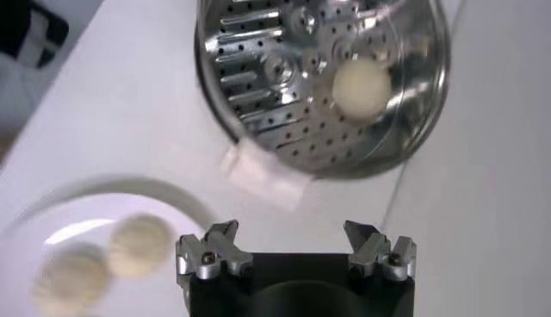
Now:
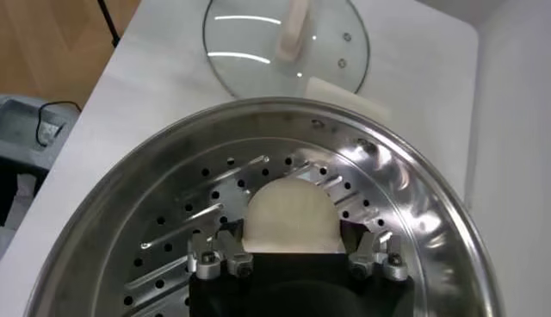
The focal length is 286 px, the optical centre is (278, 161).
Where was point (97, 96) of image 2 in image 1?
out of view
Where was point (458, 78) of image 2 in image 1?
out of view
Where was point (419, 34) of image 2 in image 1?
out of view
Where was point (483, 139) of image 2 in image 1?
[457, 41]
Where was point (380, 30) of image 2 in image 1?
out of view
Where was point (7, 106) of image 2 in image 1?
out of view
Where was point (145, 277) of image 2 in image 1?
[233, 22]
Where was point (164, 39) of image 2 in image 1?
out of view
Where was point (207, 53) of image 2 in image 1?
out of view
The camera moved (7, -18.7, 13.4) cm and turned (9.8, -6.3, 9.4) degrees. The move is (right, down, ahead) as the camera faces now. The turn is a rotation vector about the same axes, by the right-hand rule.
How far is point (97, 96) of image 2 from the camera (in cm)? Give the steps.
In image 1: out of view, so can't triangulate
Estimated depth ≈ 40.4 cm
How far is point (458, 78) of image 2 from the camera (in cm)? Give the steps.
In image 1: out of view, so can't triangulate
Estimated depth ≈ 53.0 cm
